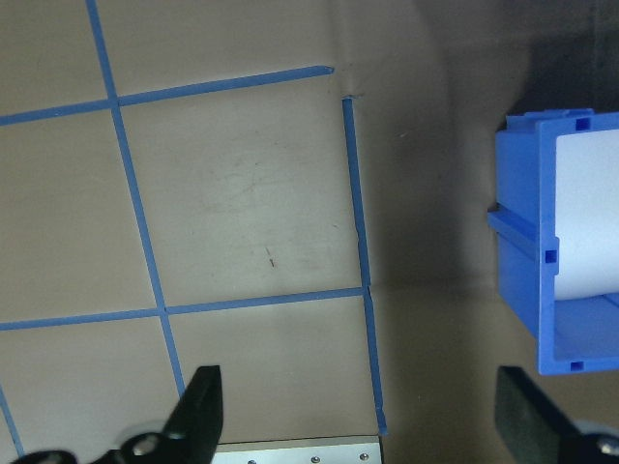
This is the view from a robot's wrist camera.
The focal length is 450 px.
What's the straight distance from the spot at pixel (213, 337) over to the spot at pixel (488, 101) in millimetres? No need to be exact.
397 mm

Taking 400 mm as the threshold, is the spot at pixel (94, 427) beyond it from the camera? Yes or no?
Yes

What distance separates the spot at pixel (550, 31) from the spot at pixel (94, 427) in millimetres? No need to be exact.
692 mm

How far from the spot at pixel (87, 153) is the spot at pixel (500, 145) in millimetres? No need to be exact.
430 mm

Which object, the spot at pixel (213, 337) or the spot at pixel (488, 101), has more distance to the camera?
The spot at pixel (213, 337)

